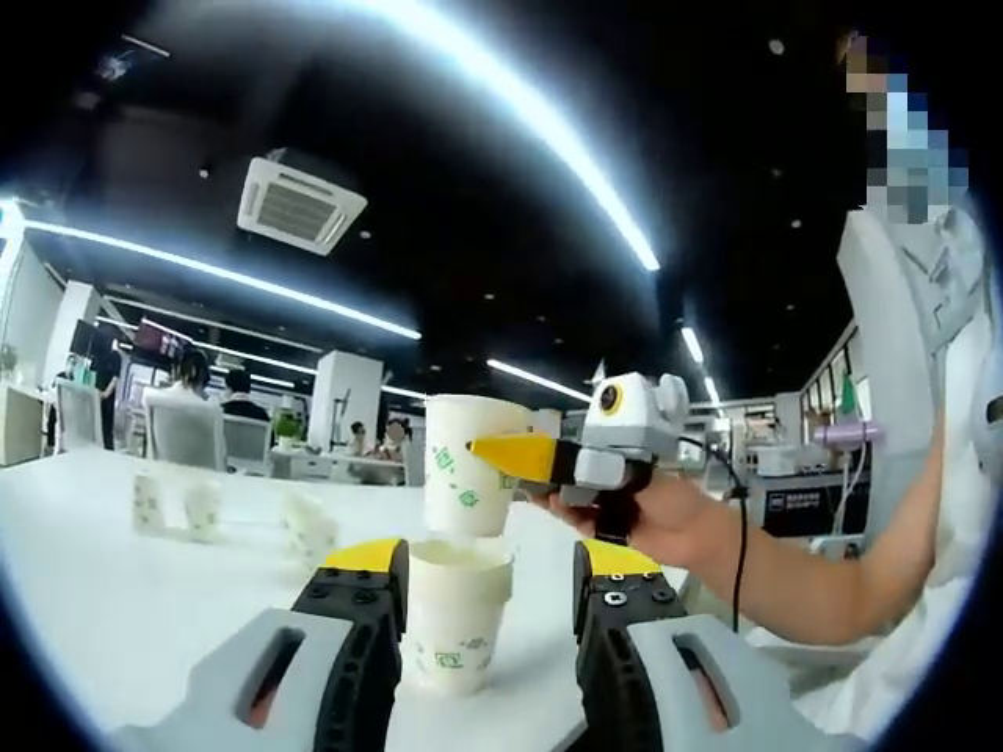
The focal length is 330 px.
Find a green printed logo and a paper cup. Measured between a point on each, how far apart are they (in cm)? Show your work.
Green printed logo: at (444, 658), depth: about 15.2 cm
Paper cup: at (467, 497), depth: about 19.6 cm
Difference in the image plane: about 9.9 cm
Depth difference = 19.6 - 15.2 = 4.4 cm
Distance = sqrt(difference in the image plane^2 + depth difference^2) = sqrt(9.9^2 + 4.4^2) = 10.8 cm
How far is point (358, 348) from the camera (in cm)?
505.0
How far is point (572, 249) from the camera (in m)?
2.62
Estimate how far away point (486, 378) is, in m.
5.55
